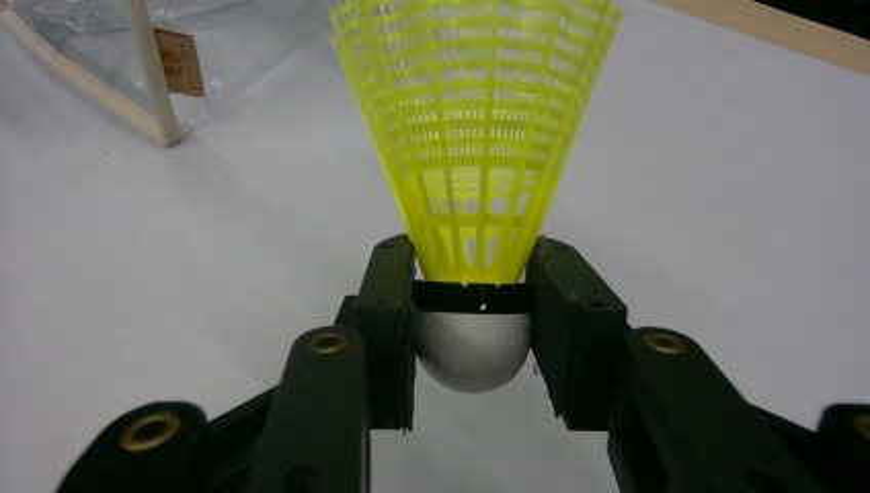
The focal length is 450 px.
<question>What's the end-to-end length of the small brown tag at column 177, row 46, in meters? Round it. Leave out the unit.</question>
<answer>0.03</answer>
